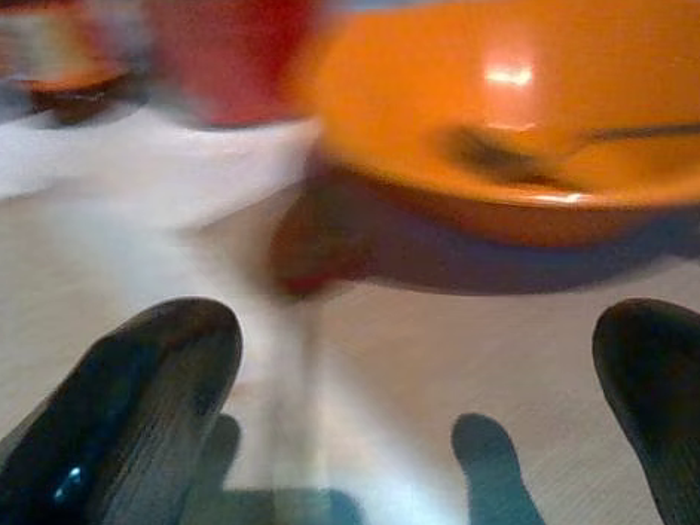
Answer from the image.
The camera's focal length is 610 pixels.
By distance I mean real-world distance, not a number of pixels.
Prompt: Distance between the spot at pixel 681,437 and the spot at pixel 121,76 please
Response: 15.6 inches.

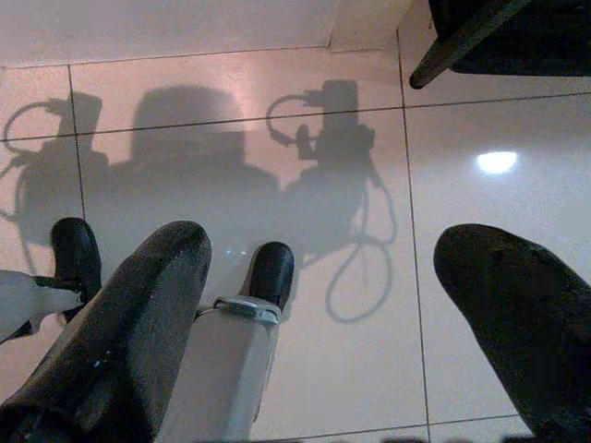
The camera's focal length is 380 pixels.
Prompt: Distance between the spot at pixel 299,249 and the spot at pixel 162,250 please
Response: 22.8 inches.

